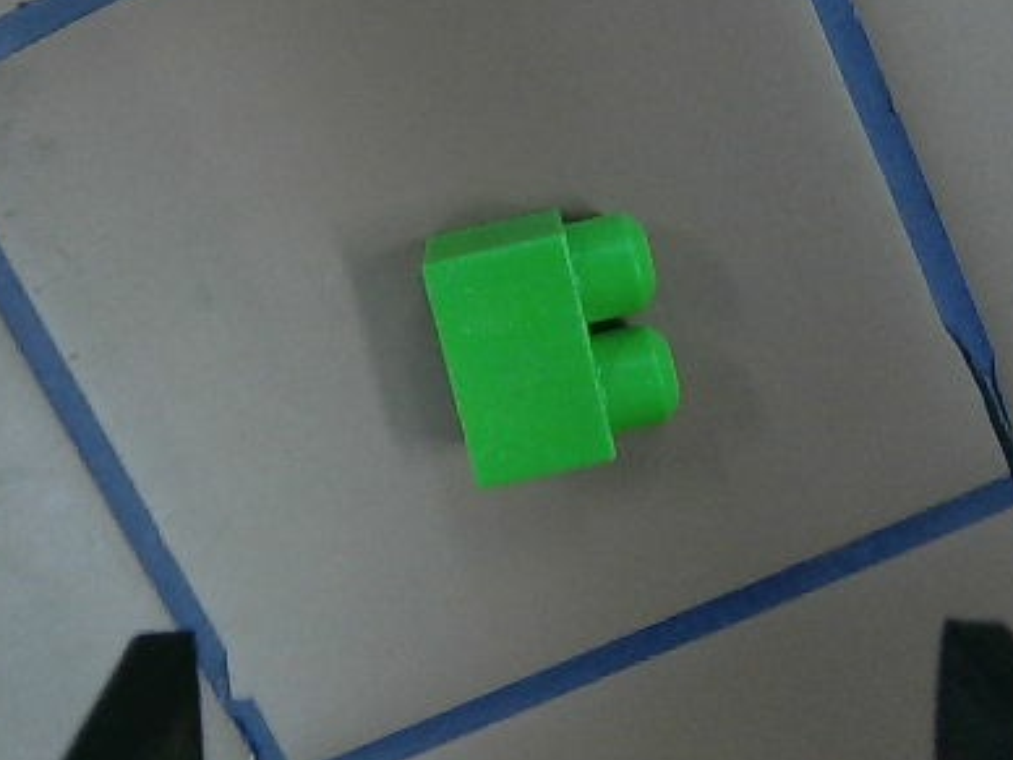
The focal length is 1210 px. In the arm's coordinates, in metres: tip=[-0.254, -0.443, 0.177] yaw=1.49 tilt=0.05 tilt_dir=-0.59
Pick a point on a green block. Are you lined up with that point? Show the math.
Green block: pixel (533, 348)
Where the gripper would land: (534, 351)
Offset right in the picture ~ 0.000 m
Offset up in the picture ~ 0.001 m
Picture right, in the arm's axes = (cos(yaw), sin(yaw)) = (cos(1.49), sin(1.49)) = (0.081, 0.997)
Picture up, in the arm's axes = (-sin(yaw), cos(yaw)) = (-0.997, 0.081)
Move = offset right * picture right + offset up * picture up = 0.000 * (0.081, 0.997) + 0.001 * (-0.997, 0.081) = (-0.001, 0.000) m
New position = tip + move = (-0.254, -0.443) + (-0.001, 0.000) = (-0.255, -0.443) m
Distance to move = sqrt((-0.001)**2 + 0.000**2) = 0.001 m
Lined up (within 0.02 m)? 0.001 < 0.02, so yes
